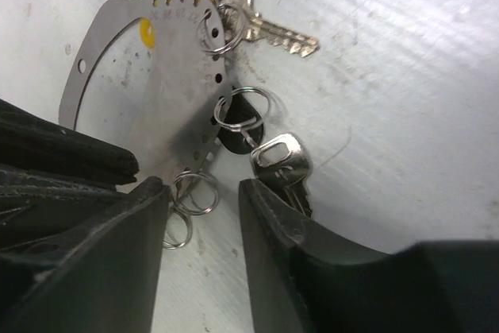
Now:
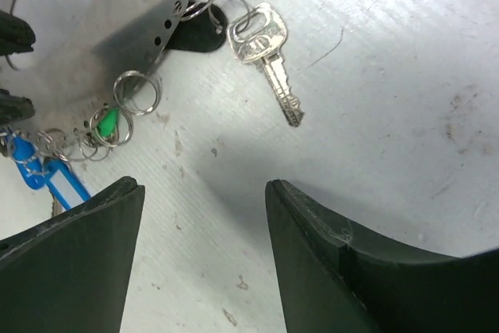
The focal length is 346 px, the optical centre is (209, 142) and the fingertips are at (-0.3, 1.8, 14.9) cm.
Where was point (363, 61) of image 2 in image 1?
[376, 161]
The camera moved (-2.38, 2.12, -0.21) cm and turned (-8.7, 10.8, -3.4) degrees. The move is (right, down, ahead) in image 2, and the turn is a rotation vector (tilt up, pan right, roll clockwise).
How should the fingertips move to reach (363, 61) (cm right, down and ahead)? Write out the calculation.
In image 1: (376, 161)
Lens distortion: small
With the camera's turn undone = (376, 161) rotated by (8.7, -10.8, 3.4) degrees = (302, 116)
Shift in x = 302 - 363 = -61 px
Pixels from centre = 302 - 209 = 93 px
Depth = (focal length · move right - pixels from centre · move ahead) / shift = (346 · (-2.38) - 93 · (-0.21)) / (-61) = (-823.48 - (-19.53)) / (-61) = -803.95 / (-61) = 13.2 cm
Right of the camera = (x - centre x) · depth / focal length = (363 - 209) · 13.2 / 346 = 5.9 cm
Down from the camera = (y - centre y) · depth / focal length = (61 - 142) · 13.2 / 346 = -3.1 cm
From the fingertips = (right, down, depth) - fingertips = (5.9, -3.1, 13.2) - (-0.3, 1.8, 14.9) = (6.2, -4.9, -1.7) cm
Would closing now pinch that exact spot? no
